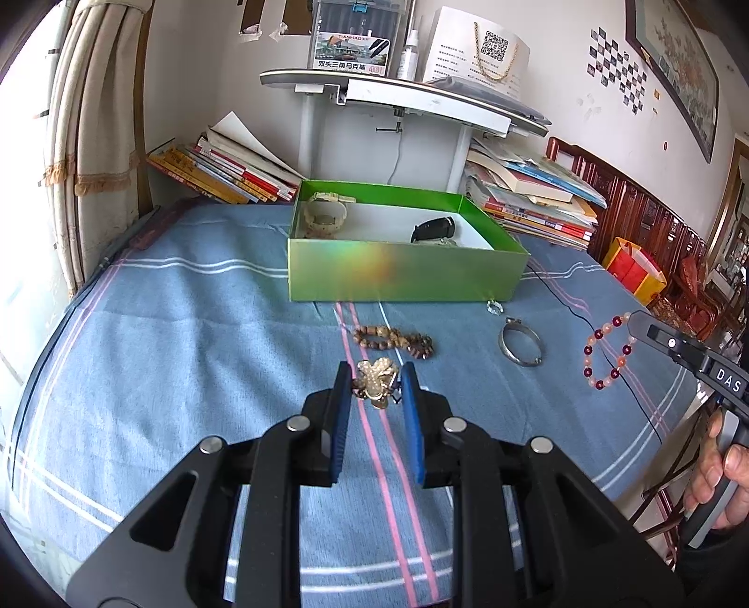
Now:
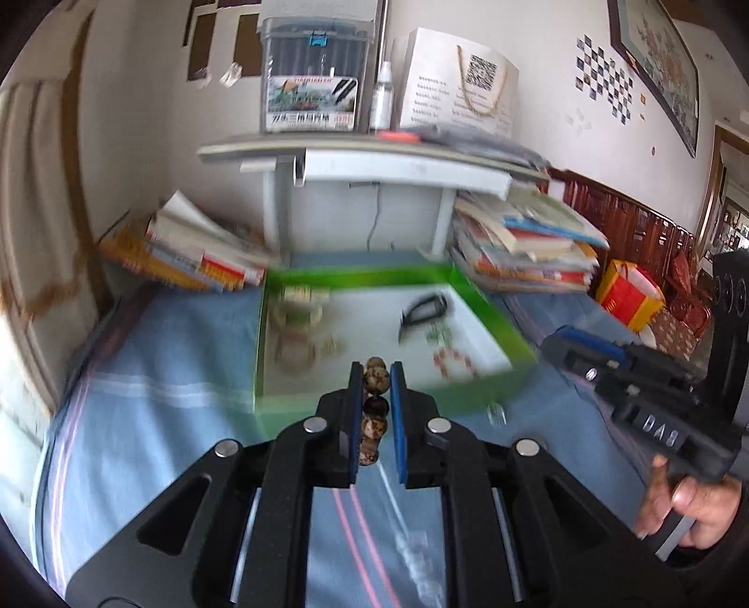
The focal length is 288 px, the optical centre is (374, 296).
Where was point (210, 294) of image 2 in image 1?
[246, 204]
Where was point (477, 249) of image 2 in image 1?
[485, 193]
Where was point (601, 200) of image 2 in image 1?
[609, 180]
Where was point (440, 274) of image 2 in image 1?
[451, 204]
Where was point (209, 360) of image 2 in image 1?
[242, 246]
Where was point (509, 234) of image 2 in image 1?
[511, 175]
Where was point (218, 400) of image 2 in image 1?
[249, 271]
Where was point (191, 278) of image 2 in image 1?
[230, 189]
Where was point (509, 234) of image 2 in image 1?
[512, 175]
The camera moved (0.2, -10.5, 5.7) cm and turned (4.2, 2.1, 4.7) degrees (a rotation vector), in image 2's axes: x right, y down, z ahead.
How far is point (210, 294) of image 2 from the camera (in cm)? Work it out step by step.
Same point in image 1: (246, 204)
Lens distortion: too large to triangulate
Depth ≈ 40.5 cm
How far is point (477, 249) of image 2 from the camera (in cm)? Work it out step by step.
Same point in image 1: (485, 193)
Lens distortion: too large to triangulate
Depth ≈ 50.0 cm
